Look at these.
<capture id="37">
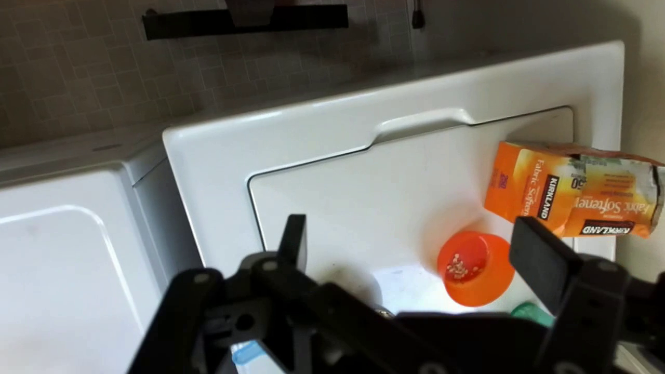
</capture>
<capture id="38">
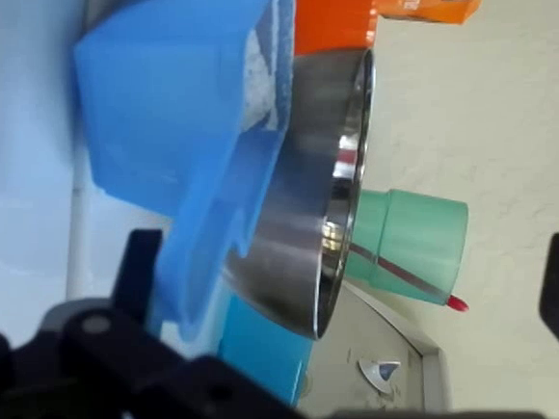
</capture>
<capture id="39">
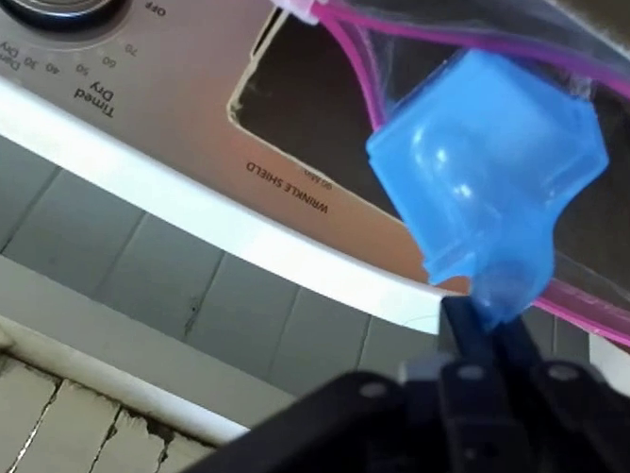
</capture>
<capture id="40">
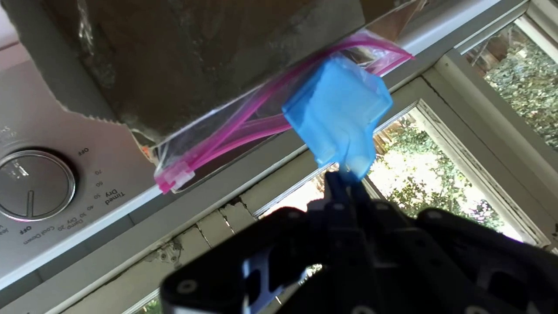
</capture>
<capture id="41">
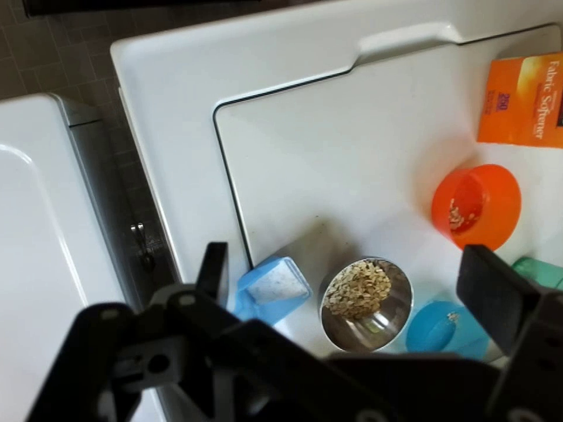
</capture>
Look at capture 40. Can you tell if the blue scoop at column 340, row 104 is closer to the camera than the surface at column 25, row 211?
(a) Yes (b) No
(a)
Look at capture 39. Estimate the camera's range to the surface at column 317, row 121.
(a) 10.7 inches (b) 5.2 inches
(a)
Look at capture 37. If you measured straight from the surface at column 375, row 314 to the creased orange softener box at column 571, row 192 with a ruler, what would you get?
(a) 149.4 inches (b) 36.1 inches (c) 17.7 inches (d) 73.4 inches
(c)
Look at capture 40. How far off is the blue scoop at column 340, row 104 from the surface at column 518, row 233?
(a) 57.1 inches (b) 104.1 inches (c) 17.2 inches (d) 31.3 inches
(d)
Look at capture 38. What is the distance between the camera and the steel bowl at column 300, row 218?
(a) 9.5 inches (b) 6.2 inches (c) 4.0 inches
(a)
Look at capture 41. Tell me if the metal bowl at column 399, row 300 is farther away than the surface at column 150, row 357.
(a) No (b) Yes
(b)
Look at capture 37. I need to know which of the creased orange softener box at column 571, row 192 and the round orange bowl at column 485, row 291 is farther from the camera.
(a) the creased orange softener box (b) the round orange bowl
(b)
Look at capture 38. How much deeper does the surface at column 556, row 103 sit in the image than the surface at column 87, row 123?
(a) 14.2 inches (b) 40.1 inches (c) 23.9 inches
(c)
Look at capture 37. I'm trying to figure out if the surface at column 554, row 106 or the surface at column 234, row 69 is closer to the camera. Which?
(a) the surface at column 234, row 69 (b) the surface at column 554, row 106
(b)
